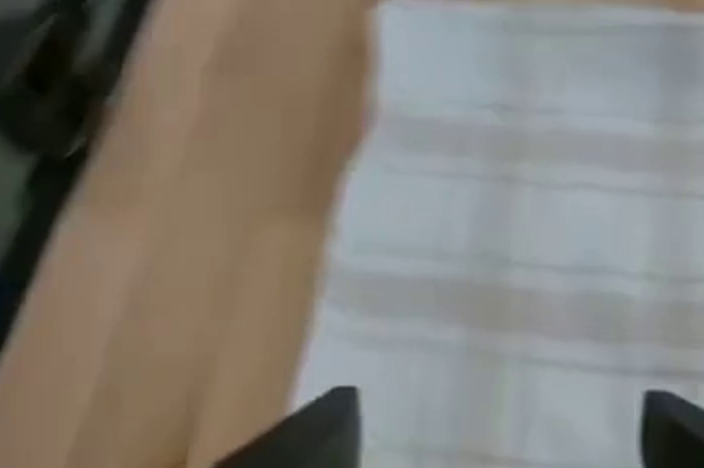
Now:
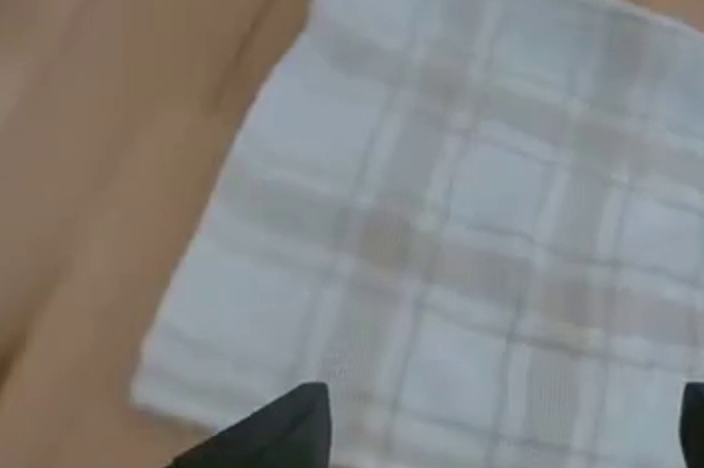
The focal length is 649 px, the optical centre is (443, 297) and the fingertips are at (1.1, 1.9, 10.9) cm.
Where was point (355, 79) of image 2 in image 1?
[426, 158]
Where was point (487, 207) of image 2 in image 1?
[573, 249]
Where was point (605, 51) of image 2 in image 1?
[663, 65]
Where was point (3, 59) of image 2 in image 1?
[129, 216]
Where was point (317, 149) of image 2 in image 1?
[402, 232]
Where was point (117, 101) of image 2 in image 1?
[225, 228]
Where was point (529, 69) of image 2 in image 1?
[591, 104]
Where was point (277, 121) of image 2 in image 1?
[362, 215]
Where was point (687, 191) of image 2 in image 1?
out of view
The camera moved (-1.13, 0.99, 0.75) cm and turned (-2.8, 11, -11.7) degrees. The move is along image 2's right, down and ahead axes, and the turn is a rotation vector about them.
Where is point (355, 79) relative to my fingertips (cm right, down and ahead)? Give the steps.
In image 1: (426, 158)
Lens distortion: small
Without the rotation = (426, 158) rotated by (2.8, -11, 11.7) degrees = (332, 108)
Disparity in y = 108 - 79 = 29 px
Pixels from centre = 108 - 297 = -189 px
Depth = (focal length * move down - pixels from centre * move ahead) / disparity = (649 * 0.99 - (-189) * 0.75) / 29 = (642.51 - (-141.75)) / 29 = 784.26 / 29 = 27.0 cm
Right of the camera = (x - centre x) * depth / focal length = (355 - 443) * 27.0 / 649 = -3.7 cm
Down from the camera = (y - centre y) * depth / focal length = (79 - 297) * 27.0 / 649 = -9.1 cm
Offset = (right, down, depth) - fingertips = (-3.7, -9.1, 27.0) - (1.1, 1.9, 10.9) = (-4.8, -11.0, 16.1) cm
Between the fingers? no
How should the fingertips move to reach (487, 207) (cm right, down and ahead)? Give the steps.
In image 1: (573, 249)
Lens distortion: small
Without the rotation = (573, 249) rotated by (2.8, -11, 11.7) degrees = (458, 233)
Disparity in x = 458 - 487 = -29 px
Pixels from centre = 458 - 443 = 15 px
Depth = (focal length * move right - pixels from centre * move ahead) / disparity = (649 * (-1.13) - 15 * 0.75) / (-29) = (-733.37 - 11.25) / (-29) = -744.62 / (-29) = 25.7 cm
Right of the camera = (x - centre x) * depth / focal length = (487 - 443) * 25.7 / 649 = 1.7 cm
Down from the camera = (y - centre y) * depth / focal length = (207 - 297) * 25.7 / 649 = -3.6 cm
Offset = (right, down, depth) - fingertips = (1.7, -3.6, 25.7) - (1.1, 1.9, 10.9) = (0.6, -5.5, 14.8) cm
Between the fingers? no
